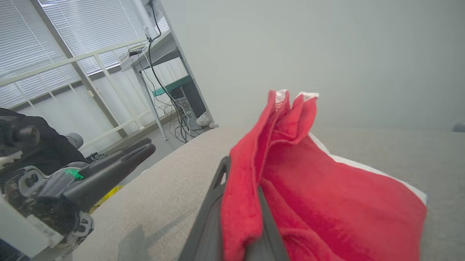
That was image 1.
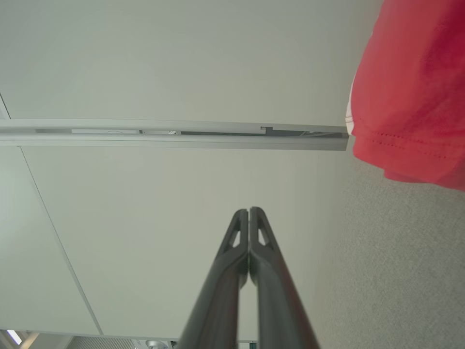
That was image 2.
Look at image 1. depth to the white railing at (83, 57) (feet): 7.1
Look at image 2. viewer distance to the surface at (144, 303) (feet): 3.4
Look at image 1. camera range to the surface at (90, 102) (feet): 7.5
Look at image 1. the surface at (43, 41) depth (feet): 6.2
